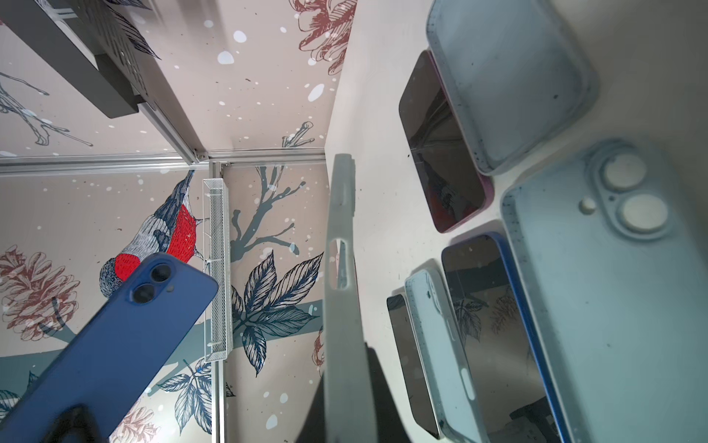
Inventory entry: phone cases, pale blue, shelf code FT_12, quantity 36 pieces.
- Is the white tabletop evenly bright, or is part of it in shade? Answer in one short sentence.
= Part of the tabletop is in shade, so it is not evenly bright.
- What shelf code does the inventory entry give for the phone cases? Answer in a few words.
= Shelf code FT_12
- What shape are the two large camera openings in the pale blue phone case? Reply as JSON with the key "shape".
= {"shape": "round"}
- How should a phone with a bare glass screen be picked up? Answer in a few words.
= Gently by its edges, without scraping the screen.
- Can you measure the phone near 114,337 to the surface at 543,198? In m, please. Round it.
= 0.32
- How far is the surface at 411,349 beyond the surface at 80,398 as seen from the camera? In m, please. Round it.
= 0.13
